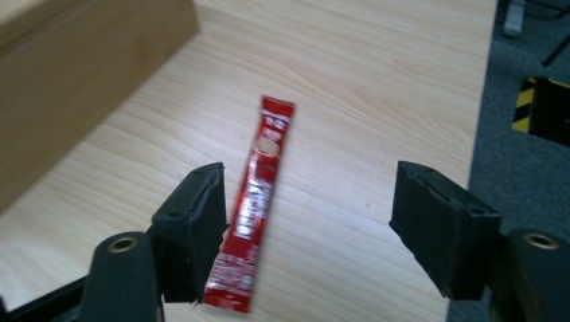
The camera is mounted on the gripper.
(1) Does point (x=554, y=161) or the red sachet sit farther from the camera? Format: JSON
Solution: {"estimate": "point (x=554, y=161)"}
